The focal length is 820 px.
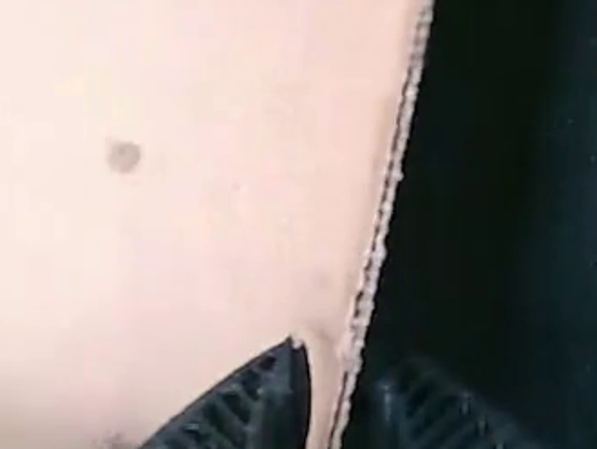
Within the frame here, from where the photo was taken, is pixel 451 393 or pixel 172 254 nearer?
pixel 451 393

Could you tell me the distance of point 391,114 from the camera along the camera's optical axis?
0.549 feet

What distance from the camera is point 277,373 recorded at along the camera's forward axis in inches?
4.94

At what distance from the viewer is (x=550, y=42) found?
167 millimetres

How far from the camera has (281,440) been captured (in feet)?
0.393

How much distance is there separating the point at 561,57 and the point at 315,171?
0.056 meters

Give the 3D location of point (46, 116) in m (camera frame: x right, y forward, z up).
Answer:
(-0.052, 0.179, 0.022)

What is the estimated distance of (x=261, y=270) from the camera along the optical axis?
160 millimetres

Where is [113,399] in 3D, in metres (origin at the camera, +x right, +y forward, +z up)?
(-0.035, 0.158, -0.033)

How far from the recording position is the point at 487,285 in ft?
0.520

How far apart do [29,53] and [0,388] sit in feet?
0.228

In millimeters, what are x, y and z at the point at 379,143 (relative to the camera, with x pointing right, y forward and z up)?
(16, 167, 16)

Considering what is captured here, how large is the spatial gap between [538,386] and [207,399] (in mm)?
68

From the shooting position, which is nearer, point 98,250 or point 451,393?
point 451,393

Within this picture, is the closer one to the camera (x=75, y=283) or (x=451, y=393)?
(x=451, y=393)

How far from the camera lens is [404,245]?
16.3cm

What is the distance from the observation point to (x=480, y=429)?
0.355 ft

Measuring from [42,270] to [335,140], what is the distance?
6.3 centimetres

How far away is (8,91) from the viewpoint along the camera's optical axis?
18.2 cm

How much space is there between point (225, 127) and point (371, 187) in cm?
3.2

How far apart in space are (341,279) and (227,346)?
0.026 m
